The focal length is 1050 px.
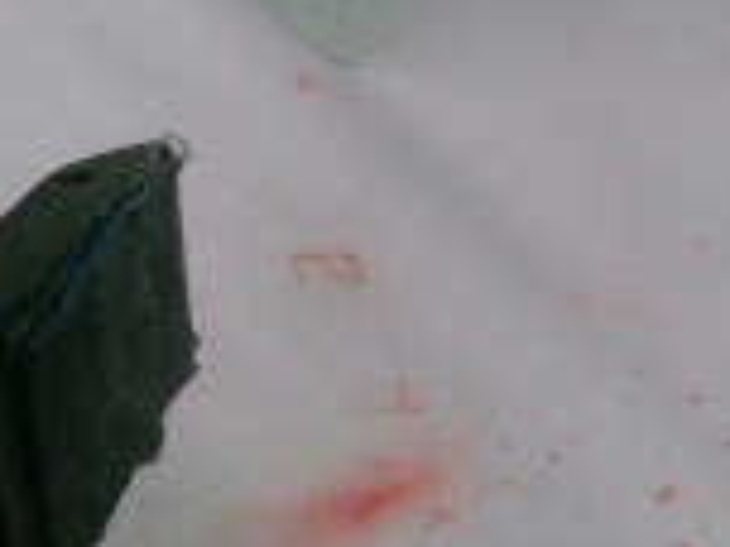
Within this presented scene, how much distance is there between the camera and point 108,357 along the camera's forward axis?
84 mm

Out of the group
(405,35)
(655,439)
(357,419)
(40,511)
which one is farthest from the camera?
(405,35)

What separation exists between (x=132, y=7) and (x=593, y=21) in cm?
13.1

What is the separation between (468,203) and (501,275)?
0.02m

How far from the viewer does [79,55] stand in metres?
0.20

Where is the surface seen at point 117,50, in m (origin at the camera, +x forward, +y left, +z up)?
(0.201, 0.047, 0.043)

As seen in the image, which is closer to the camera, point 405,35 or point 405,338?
point 405,338

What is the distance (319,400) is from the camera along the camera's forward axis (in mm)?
176

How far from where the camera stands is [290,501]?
6.47 inches

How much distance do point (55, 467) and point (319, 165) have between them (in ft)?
0.45

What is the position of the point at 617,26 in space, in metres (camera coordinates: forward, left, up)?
(0.284, -0.071, 0.069)

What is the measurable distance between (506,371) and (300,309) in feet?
0.14

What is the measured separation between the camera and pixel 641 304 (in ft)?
0.73

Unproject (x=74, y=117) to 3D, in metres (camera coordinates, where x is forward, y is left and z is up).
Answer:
(0.188, 0.051, 0.028)

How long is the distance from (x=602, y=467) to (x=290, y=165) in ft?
0.27

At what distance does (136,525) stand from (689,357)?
0.12 m

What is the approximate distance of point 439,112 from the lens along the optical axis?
23.1 centimetres

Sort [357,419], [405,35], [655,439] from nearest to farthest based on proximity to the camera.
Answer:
[357,419]
[655,439]
[405,35]

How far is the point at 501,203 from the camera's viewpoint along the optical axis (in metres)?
0.22

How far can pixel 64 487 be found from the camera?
0.251ft

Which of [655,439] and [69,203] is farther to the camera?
[655,439]

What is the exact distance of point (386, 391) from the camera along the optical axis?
183mm

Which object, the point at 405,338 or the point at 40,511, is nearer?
the point at 40,511
